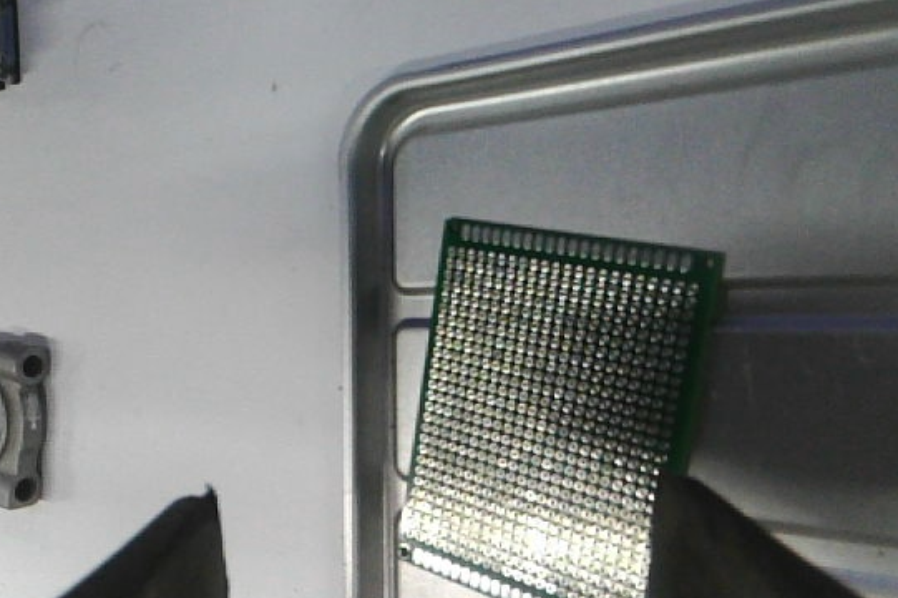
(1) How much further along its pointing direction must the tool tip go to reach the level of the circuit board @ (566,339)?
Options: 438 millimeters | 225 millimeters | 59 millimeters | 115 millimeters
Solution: 59 millimeters
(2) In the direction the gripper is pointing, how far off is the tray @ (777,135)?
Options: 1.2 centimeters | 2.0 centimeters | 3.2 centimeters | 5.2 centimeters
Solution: 5.2 centimeters
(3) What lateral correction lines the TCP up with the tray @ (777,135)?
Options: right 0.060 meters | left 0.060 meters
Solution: right 0.060 meters
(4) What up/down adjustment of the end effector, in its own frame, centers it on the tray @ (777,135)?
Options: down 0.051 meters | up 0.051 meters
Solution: up 0.051 meters
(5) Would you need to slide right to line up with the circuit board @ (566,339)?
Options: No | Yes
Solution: Yes
